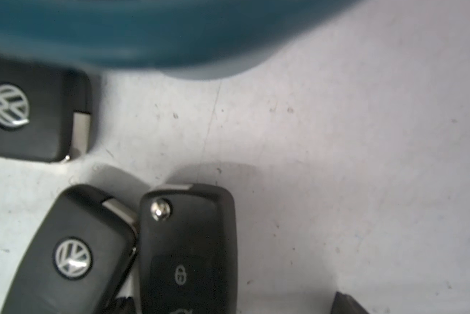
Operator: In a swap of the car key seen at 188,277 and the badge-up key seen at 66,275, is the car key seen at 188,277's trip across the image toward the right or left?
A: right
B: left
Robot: B
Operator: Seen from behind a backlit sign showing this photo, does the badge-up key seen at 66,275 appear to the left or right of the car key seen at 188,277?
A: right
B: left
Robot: A
